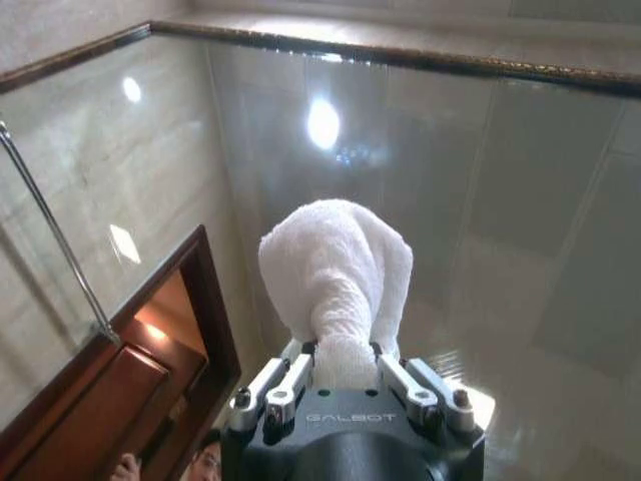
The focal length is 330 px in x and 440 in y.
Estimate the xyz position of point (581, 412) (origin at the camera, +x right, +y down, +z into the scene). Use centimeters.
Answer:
(94.9, 46.1, 117.3)

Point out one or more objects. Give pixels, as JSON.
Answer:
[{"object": "mirror", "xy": [521, 200]}, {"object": "towel", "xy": [335, 272]}]

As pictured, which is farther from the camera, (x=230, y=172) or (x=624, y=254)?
(x=230, y=172)

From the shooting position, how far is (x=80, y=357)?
3.392 ft

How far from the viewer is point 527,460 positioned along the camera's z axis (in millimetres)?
1417

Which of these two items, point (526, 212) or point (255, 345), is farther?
point (255, 345)

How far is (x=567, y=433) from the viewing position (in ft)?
4.092

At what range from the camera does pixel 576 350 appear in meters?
1.073

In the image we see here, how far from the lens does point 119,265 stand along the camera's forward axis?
45.31 inches

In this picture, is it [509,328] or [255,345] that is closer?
[509,328]

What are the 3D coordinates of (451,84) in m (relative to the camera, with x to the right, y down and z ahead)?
(0.360, -0.332, 0.899)

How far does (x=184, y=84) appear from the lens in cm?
123.5

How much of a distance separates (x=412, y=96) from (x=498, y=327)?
27.83 inches

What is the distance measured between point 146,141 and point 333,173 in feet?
2.200

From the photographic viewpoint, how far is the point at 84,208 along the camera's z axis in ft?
3.298

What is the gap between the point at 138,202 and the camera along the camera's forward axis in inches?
46.09

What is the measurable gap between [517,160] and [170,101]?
1.165 meters

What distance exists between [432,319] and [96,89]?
1308 mm
